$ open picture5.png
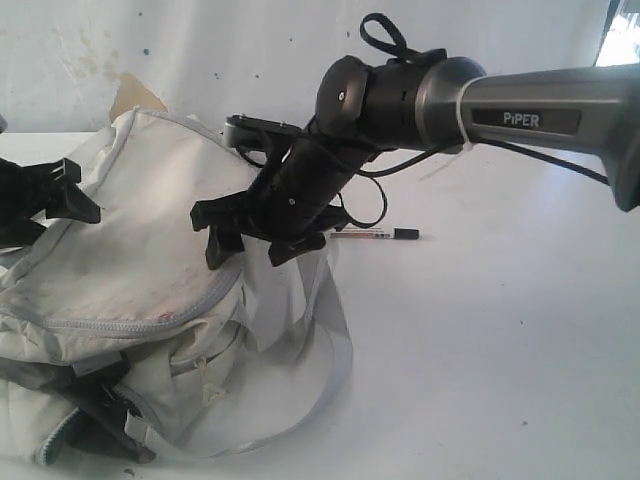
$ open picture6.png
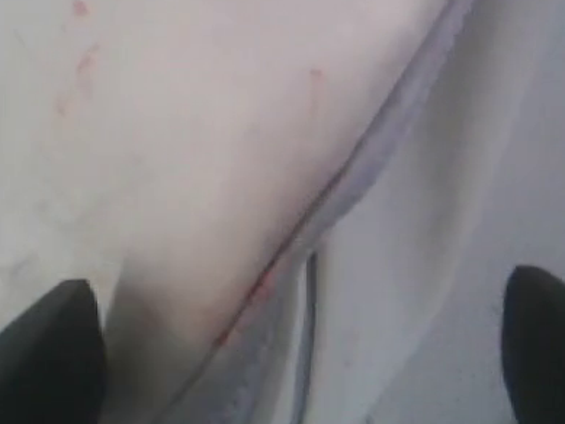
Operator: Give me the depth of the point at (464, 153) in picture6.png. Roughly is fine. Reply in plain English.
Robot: The depth at the point at (464, 153) in picture6.png is 190mm.
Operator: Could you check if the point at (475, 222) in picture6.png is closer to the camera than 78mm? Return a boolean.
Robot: False
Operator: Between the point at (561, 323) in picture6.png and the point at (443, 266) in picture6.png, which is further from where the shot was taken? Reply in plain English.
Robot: Comparing the point at (561, 323) in picture6.png and the point at (443, 266) in picture6.png, the more distant object is the point at (443, 266) in picture6.png.
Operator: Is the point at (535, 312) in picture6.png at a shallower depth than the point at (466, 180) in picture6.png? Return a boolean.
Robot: True
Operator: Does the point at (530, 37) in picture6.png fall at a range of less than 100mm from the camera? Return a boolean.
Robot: False
